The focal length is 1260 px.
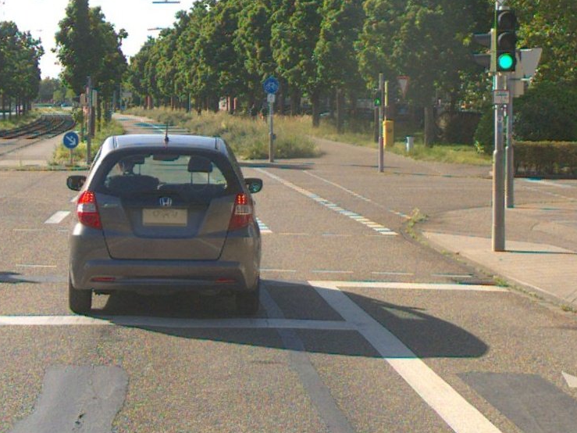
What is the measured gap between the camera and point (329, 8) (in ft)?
215

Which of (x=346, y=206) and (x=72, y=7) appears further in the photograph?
(x=72, y=7)

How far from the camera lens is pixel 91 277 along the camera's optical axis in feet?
33.5

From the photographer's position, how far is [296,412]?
23.8ft

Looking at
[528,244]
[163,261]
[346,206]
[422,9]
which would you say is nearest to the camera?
[163,261]

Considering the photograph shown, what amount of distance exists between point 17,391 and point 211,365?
151cm

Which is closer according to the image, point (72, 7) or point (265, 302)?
point (265, 302)

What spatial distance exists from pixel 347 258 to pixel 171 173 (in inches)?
254

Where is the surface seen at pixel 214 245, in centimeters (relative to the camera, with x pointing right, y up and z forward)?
(-61, -23, 1030)

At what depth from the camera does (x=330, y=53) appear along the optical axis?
64.5m

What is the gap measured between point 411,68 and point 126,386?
4710 centimetres

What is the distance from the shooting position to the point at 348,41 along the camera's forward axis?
64148 mm

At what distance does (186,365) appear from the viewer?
8.55 m

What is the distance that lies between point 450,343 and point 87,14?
45913 mm

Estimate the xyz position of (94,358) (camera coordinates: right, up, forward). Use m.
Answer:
(-1.35, -0.94, 8.78)

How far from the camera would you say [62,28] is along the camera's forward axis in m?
54.3

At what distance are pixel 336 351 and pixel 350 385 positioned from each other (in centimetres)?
130

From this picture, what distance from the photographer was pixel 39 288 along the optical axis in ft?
41.2

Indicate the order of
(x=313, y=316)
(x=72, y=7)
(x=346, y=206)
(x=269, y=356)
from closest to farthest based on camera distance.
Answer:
1. (x=269, y=356)
2. (x=313, y=316)
3. (x=346, y=206)
4. (x=72, y=7)

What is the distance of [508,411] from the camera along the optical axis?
7541 mm

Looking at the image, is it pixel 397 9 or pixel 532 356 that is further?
pixel 397 9

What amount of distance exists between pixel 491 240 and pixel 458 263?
3026 millimetres

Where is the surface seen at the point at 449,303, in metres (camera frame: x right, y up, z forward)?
(1.53, -0.79, 12.32)
